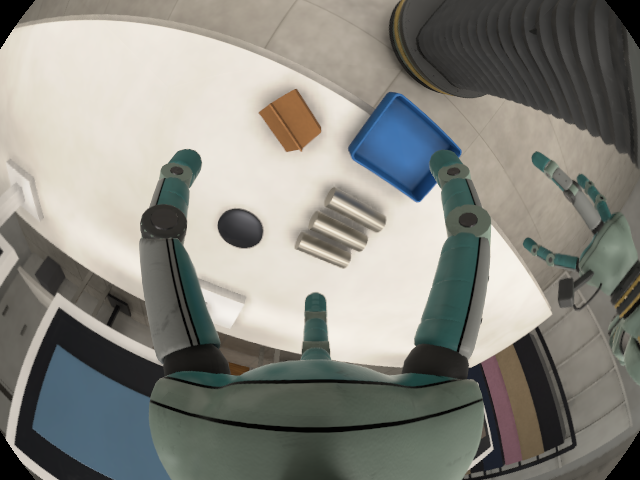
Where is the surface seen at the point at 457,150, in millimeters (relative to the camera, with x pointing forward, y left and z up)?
(319, -240, 156)

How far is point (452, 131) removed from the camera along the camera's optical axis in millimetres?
994

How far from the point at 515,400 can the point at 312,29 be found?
394.8cm

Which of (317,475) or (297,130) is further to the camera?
(297,130)

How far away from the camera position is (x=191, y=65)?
24.7cm

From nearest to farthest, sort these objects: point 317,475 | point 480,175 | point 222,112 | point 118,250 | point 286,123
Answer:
point 317,475
point 286,123
point 222,112
point 118,250
point 480,175

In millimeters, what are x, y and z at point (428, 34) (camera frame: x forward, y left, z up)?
(457, -360, 681)

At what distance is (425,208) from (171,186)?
465 millimetres

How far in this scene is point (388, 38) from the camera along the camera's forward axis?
0.707 meters

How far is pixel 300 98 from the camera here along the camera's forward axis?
278 mm

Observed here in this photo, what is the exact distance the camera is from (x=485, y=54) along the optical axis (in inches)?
12.12

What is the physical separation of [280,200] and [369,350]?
0.821 metres

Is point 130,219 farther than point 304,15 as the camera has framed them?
No

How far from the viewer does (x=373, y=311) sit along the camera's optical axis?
693 mm

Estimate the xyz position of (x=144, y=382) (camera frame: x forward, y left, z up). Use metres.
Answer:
(0.349, 0.428, -0.348)

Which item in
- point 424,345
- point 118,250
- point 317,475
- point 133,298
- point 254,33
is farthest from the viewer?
point 133,298

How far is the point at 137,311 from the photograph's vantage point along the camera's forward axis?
2269mm

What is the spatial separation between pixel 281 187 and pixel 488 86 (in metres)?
0.691

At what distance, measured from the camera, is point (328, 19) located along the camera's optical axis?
0.657 metres

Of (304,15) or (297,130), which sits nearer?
(297,130)

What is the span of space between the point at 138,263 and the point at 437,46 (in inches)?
46.19

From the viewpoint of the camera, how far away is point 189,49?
227mm

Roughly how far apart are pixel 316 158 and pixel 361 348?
83.5cm
